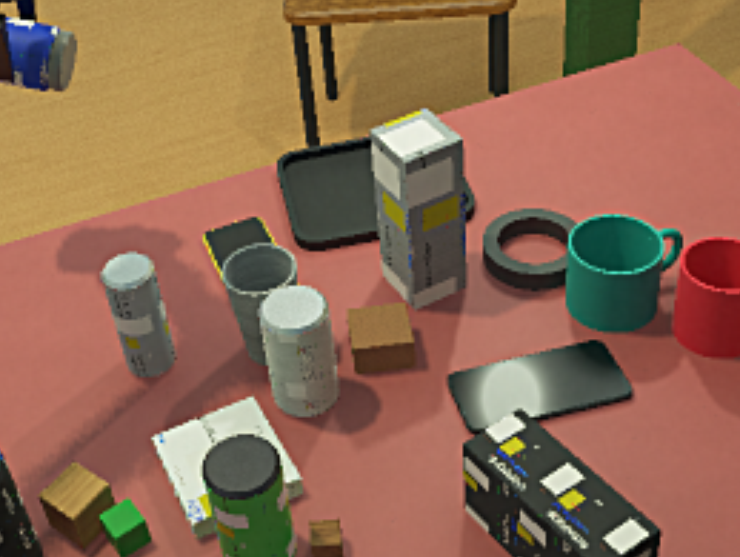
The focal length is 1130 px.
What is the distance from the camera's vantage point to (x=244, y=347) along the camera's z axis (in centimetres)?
119.6

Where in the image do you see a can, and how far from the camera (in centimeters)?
(250,507), 91.6 centimeters

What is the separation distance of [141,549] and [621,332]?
0.52 metres

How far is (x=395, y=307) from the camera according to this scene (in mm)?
1173

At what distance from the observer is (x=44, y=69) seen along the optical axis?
111.2 centimetres

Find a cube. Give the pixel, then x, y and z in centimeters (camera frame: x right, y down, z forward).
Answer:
(78, 504), at (-25.9, 20.2, 100.0)

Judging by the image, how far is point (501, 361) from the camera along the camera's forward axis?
1151mm

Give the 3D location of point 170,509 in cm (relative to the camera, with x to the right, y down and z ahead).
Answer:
(-18.5, 21.4, 104.8)

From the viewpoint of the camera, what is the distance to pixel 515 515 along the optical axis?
0.95 m

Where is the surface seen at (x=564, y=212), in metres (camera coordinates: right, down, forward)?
(0.217, -0.076, 1.322)

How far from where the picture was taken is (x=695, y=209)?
1311 mm

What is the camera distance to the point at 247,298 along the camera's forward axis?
3.593 ft

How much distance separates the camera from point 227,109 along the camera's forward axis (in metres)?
2.72
